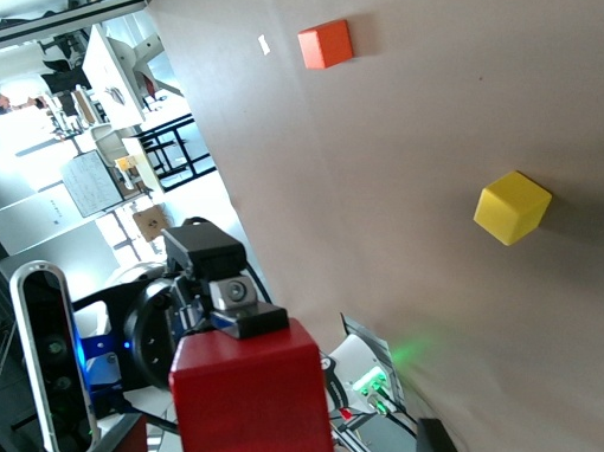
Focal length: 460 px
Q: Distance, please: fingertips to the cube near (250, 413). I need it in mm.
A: 30 millimeters from the fingertips.
